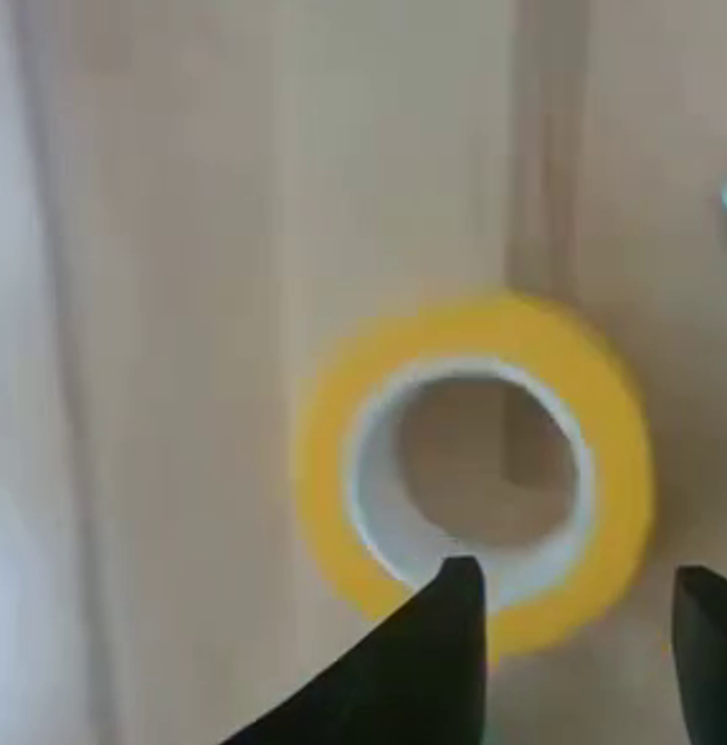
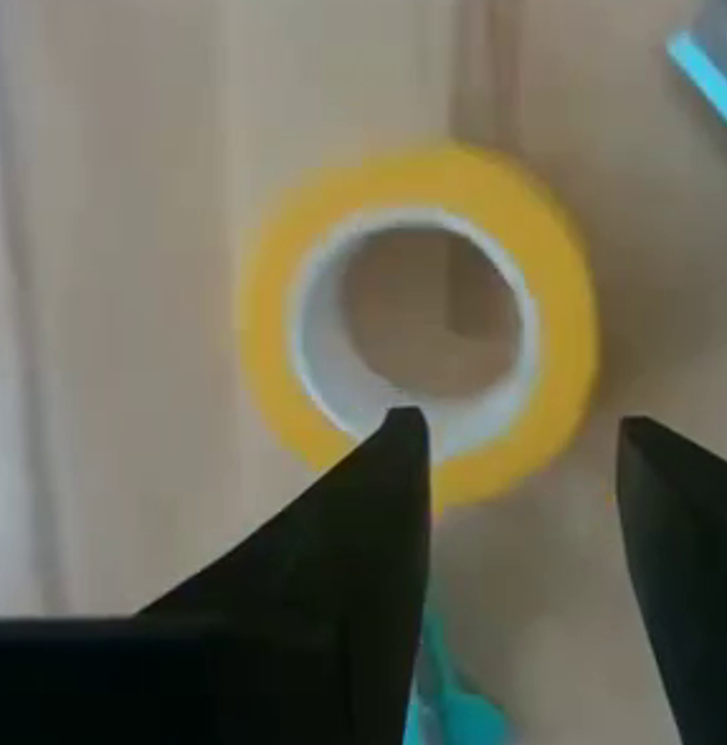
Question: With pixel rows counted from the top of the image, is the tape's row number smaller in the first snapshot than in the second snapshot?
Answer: no

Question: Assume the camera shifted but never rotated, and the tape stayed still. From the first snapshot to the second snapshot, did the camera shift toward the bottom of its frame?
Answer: yes

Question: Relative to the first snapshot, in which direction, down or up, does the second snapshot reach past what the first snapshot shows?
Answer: down

